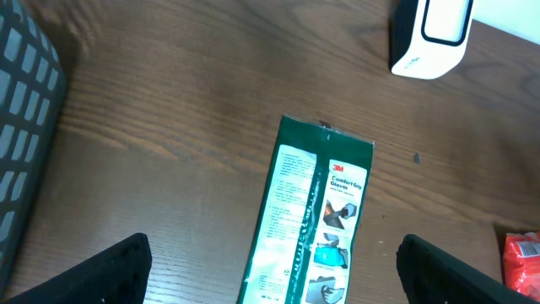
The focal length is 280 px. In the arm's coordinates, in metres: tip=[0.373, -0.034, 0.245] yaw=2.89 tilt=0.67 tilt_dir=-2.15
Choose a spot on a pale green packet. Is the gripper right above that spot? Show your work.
Pale green packet: at (297, 273)
Spot straight below the gripper: (219, 212)
Offset right in the picture ≈ 0.096 m
Offset up in the picture ≈ -0.072 m
Picture right, in the arm's axes = (cos(yaw), sin(yaw)) = (cos(2.89), sin(2.89)) = (-0.969, 0.249)
Picture up, in the arm's axes = (-sin(yaw), cos(yaw)) = (-0.249, -0.969)
Move = offset right × picture right + offset up × picture up = 0.096 × (-0.969, 0.249) + (-0.072) × (-0.249, -0.969) = (-0.075, 0.094) m
Goal = tip + move = (0.373, -0.034) + (-0.075, 0.094) = (0.298, 0.060) m
Length of the move = √((-0.075)² + 0.094²) = 0.120 m
Lined up (within 0.02 m)? 0.120 ≥ 0.02, so no
